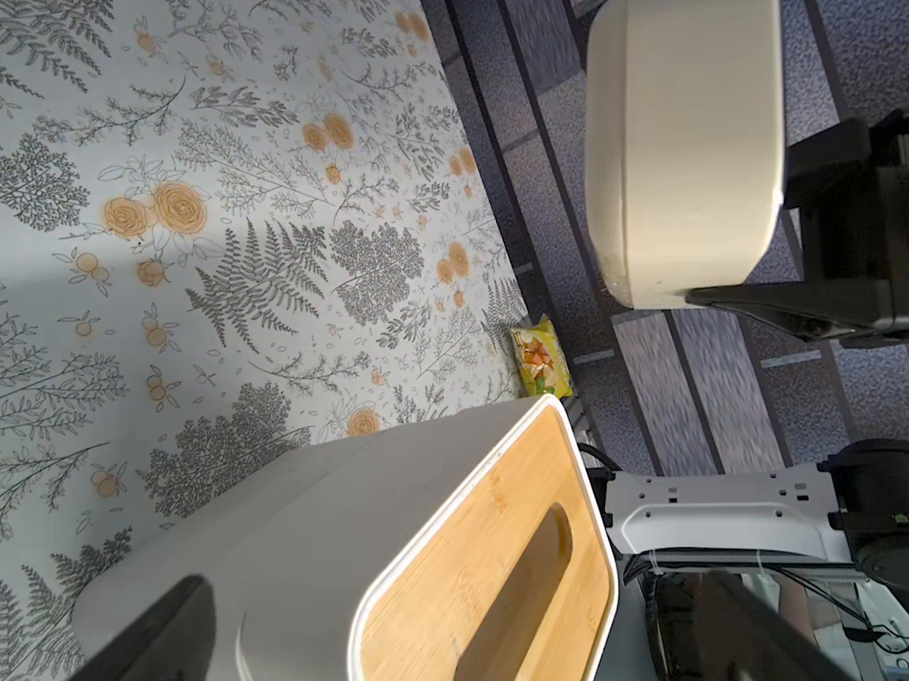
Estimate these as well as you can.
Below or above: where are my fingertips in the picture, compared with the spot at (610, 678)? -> In the picture, the fingertips are above the spot at (610, 678).
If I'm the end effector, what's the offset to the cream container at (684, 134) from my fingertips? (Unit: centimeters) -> Estimate: 9.0 cm right, 5.9 cm up and 13.7 cm forward.
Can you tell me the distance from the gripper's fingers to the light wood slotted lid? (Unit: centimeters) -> The fingertips are 11.6 cm from the light wood slotted lid.
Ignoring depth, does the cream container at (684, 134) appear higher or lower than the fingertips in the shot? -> In the shot, the cream container at (684, 134) appears higher than the fingertips.
